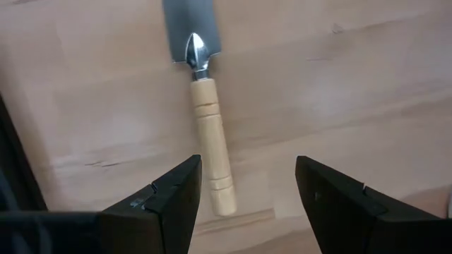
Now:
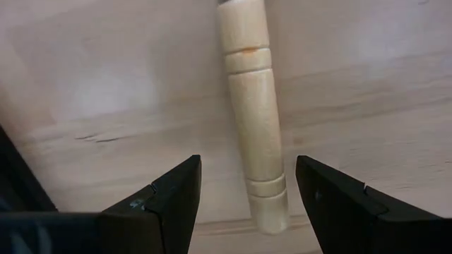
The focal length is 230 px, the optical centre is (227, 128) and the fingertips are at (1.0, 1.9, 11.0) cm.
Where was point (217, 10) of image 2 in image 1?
[189, 85]
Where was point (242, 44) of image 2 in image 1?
[204, 101]
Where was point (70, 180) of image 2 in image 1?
[75, 198]
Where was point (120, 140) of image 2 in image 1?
[120, 164]
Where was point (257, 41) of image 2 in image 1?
[212, 100]
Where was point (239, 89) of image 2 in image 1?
[203, 125]
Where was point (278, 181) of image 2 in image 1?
[228, 181]
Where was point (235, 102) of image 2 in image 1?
[199, 134]
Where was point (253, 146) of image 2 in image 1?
[210, 159]
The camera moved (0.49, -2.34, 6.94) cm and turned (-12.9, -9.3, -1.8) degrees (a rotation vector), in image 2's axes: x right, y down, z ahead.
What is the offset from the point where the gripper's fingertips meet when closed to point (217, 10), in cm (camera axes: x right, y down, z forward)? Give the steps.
In image 1: (189, 85)
Lens distortion: small
With the camera's turn undone = (189, 85) rotated by (12.9, 9.3, 1.8) degrees = (228, 28)
Parallax in y = 28 - 10 = 18 px
Pixels from centre = 28 - 128 = -100 px
Depth = (focal length * move down - pixels from centre * move ahead) / parallax = (230 * (-2.34) - (-100) * 6.94) / 18 = (-538.2 - (-694)) / 18 = 155.8 / 18 = 8.7 cm
Right of the camera = (x - centre x) * depth / focal length = (217 - 227) * 8.7 / 230 = -0.4 cm
Down from the camera = (y - centre y) * depth / focal length = (10 - 128) * 8.7 / 230 = -4.5 cm
From the fingertips = (right, down, depth) - fingertips = (-0.4, -4.5, 8.7) - (1.0, 1.9, 11.0) = (-1.4, -6.4, -2.3) cm
Would closing now pinch that exact spot? no
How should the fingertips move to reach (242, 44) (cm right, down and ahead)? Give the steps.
In image 1: (204, 101)
Lens distortion: small
With the camera's turn undone = (204, 101) rotated by (12.9, 9.3, 1.8) degrees = (243, 46)
Parallax in y = 46 - 44 = 2 px, too small to triangulate
Estimated depth ~ 9.1 cm
Right of the camera = (x - centre x) * depth / focal length = (242 - 227) * 9.1 / 230 = 0.6 cm
Down from the camera = (y - centre y) * depth / focal length = (44 - 128) * 9.1 / 230 = -3.3 cm
From the fingertips = (right, down, depth) - fingertips = (0.6, -3.3, 9.1) - (1.0, 1.9, 11.0) = (-0.4, -5.2, -1.9) cm
Would closing now pinch that exact spot? no
